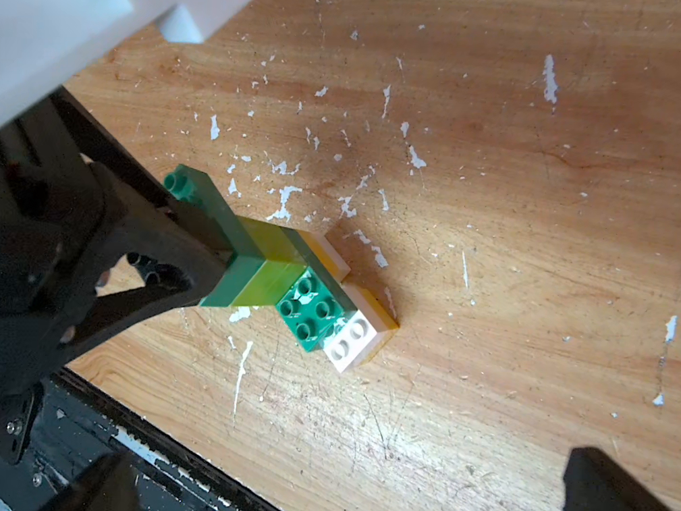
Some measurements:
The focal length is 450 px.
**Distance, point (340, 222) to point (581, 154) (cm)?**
15.3 centimetres

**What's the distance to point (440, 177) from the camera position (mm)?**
283 millimetres

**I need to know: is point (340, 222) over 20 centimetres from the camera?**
Yes

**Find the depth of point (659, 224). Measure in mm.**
230 millimetres

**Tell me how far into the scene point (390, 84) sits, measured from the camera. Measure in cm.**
30.3 centimetres

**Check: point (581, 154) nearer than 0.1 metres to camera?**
No

